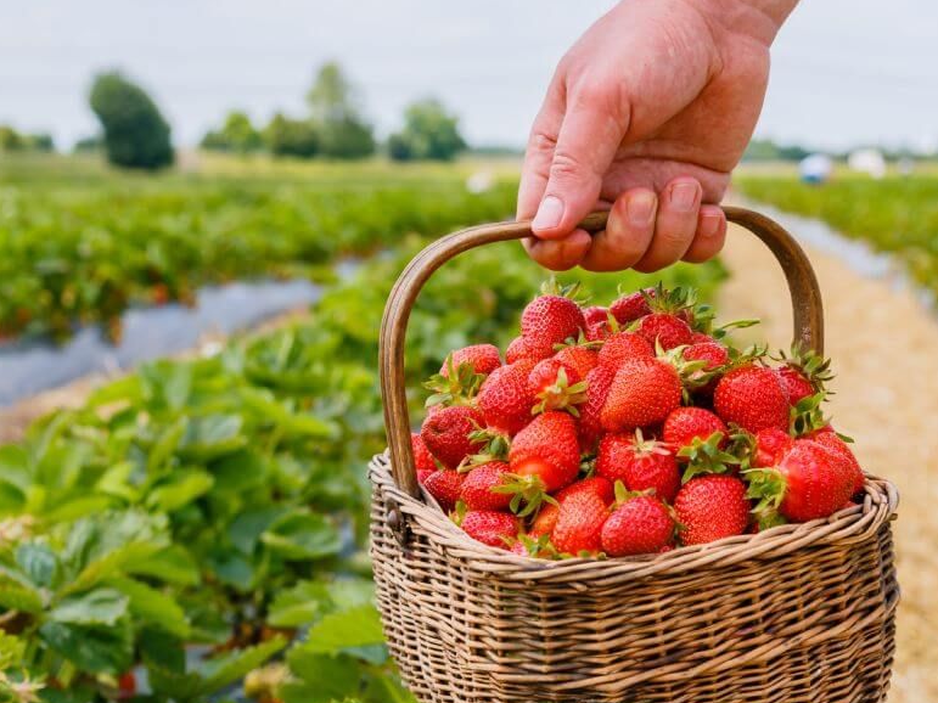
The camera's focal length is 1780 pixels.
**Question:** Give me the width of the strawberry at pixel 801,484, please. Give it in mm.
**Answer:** 42 mm

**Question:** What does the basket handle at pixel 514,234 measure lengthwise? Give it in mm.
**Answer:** 203 mm

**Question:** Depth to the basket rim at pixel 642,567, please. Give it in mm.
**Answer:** 735 mm

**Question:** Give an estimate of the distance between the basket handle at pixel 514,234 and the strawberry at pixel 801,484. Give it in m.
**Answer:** 0.184 m

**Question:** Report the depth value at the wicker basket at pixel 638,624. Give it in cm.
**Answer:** 75.8 cm

